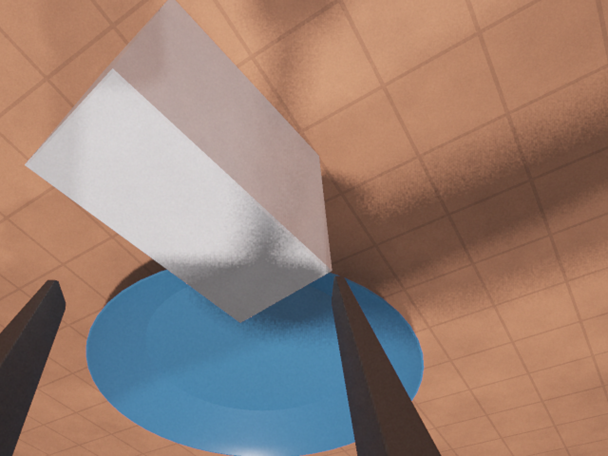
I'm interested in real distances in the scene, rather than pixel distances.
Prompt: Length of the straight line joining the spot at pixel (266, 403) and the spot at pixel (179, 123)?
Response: 30.8 cm

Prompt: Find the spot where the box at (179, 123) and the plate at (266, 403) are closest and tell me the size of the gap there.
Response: 1.8 cm

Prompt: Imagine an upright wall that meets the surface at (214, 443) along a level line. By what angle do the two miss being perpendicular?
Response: 38 degrees

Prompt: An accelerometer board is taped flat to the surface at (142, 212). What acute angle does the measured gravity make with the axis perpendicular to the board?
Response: 0 degrees

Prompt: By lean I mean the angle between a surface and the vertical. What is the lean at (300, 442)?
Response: 54 degrees

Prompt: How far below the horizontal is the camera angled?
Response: 51 degrees

